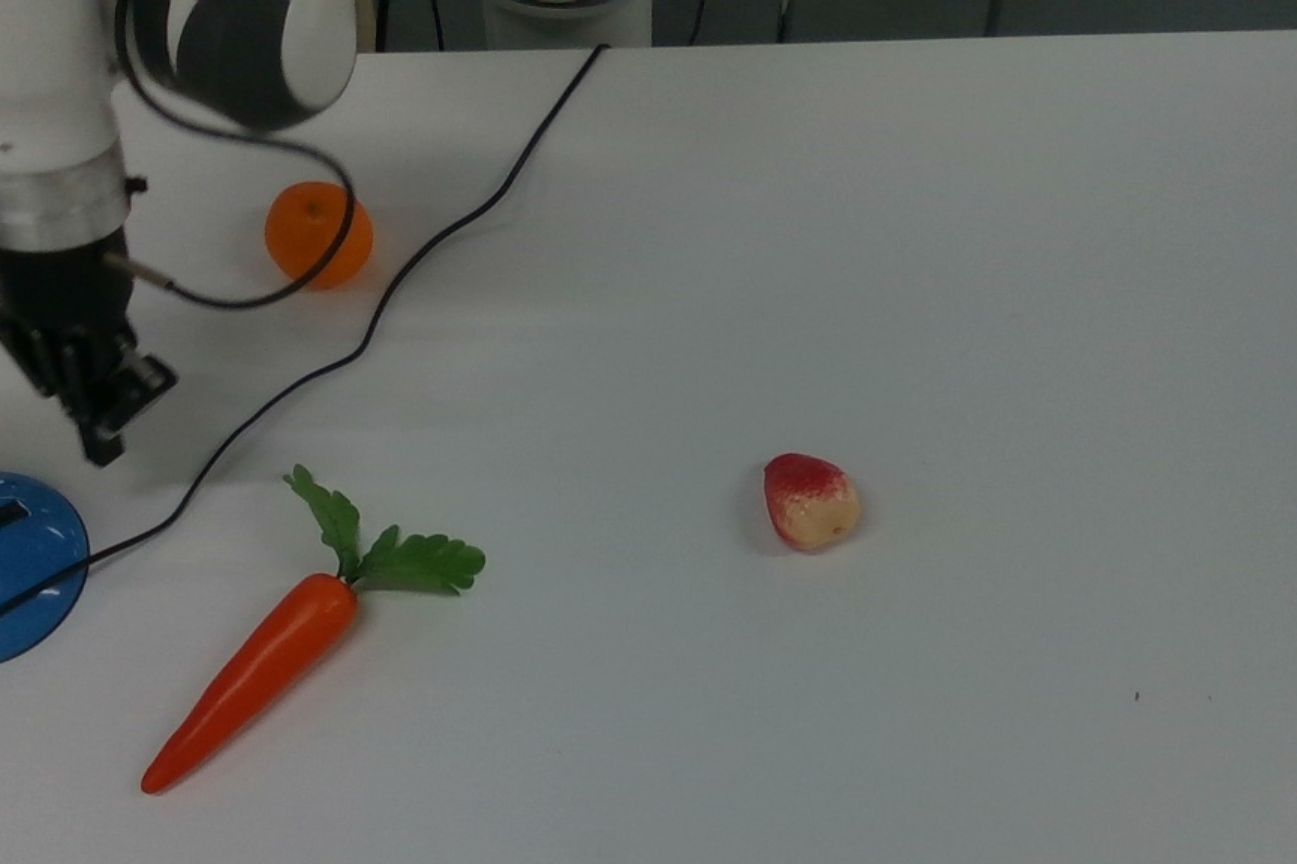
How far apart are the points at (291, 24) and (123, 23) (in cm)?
9.0
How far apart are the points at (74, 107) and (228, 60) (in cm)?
8.1
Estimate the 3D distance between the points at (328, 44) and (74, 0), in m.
0.12
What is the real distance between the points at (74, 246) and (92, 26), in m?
0.12
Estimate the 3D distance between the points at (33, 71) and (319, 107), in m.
0.14
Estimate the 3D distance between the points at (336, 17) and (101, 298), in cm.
20.7
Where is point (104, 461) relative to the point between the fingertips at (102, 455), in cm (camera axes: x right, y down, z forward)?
0.5, 0.4, -1.0
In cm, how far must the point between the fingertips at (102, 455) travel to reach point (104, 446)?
2.2
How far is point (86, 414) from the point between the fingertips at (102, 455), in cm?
5.1
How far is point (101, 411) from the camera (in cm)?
81.6
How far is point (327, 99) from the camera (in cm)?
70.6
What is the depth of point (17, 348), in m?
0.81
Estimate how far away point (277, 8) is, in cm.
65.7
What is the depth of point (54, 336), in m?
0.78
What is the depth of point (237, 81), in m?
0.67
